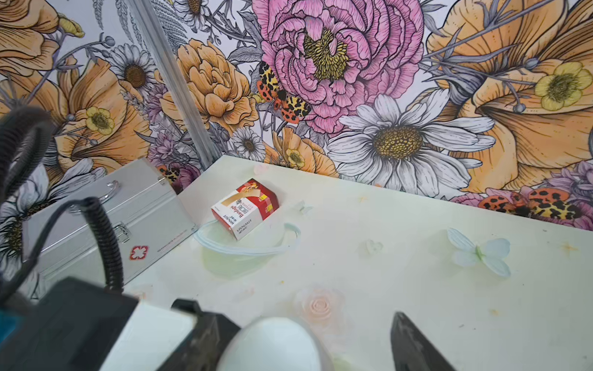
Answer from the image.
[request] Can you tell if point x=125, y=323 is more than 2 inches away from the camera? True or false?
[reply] true
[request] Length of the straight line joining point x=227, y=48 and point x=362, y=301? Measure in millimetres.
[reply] Looks like 599 millimetres.
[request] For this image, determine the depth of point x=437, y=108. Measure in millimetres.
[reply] 454 millimetres from the camera.
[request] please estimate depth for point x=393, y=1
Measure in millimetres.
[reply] Around 391 millimetres.
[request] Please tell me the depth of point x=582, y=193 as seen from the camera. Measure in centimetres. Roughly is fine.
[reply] Roughly 42 centimetres from the viewpoint.
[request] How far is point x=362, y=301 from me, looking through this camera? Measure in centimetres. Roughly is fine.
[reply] It's roughly 43 centimetres from the lens.
